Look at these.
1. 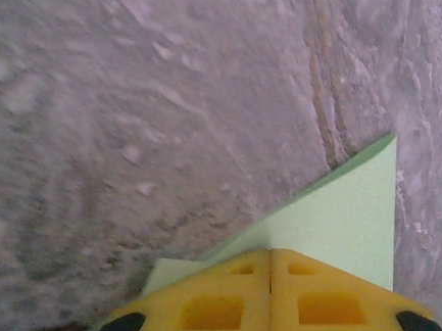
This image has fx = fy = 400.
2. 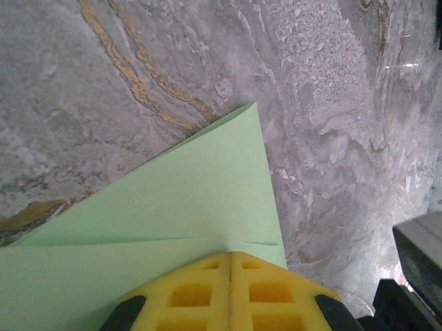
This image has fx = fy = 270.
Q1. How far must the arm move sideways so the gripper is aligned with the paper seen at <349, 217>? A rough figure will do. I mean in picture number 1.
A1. 0.02 m to the right

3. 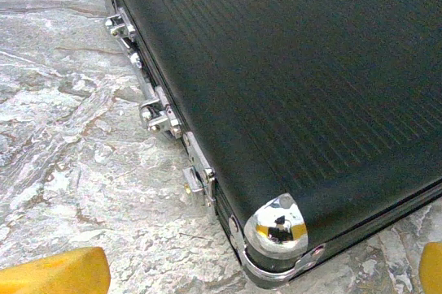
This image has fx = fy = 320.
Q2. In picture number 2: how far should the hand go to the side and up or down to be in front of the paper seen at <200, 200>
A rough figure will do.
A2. 0.01 m to the left, 0.03 m up

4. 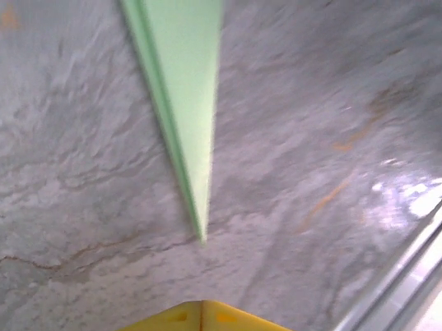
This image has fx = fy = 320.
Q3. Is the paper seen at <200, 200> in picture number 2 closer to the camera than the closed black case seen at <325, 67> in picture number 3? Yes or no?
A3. yes

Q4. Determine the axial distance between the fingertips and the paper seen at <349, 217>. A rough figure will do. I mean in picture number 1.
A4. 0.02 m

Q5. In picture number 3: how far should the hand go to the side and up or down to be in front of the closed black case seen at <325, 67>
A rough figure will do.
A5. 0.03 m to the right, 0.04 m up

